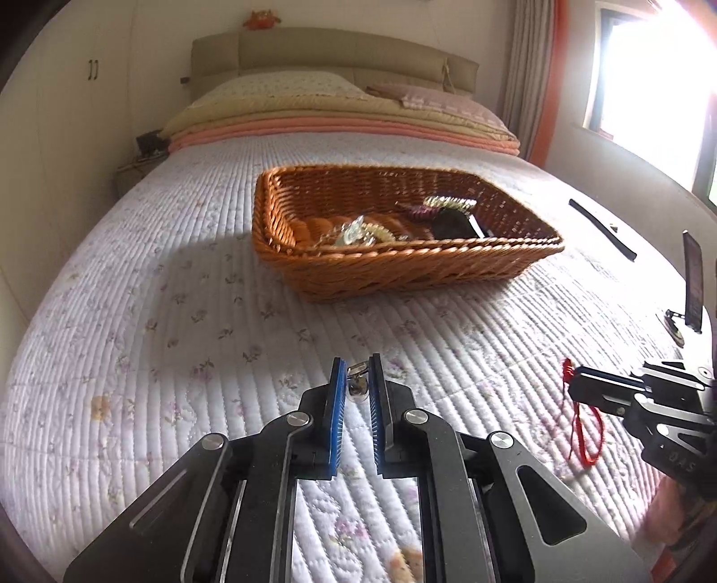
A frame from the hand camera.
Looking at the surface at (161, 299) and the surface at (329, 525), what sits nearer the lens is the surface at (329, 525).
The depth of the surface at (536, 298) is ten inches.
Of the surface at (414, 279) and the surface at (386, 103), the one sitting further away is the surface at (386, 103).
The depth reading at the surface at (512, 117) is sixty-five inches.
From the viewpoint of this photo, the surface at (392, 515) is four inches away.
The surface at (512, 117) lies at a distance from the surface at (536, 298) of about ninety-one inches.
